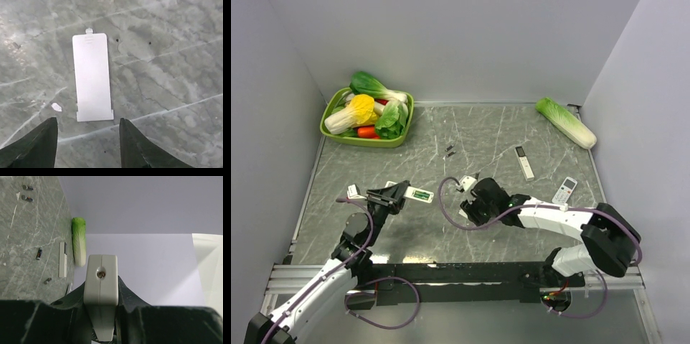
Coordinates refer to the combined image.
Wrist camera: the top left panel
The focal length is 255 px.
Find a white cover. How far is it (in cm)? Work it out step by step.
Location: (93, 77)
Opposite edges: (89, 28), (95, 120)
Size in the image = √((95 − 89)² + (120 − 28)²) = 92 px
Physical size ≈ 6.5 cm
Depth = focal length × physical size / size in the image = 255 × 6.5 / 92 = 18.0 cm
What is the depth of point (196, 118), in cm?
18.5
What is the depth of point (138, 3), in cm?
17.3
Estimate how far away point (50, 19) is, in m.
0.176
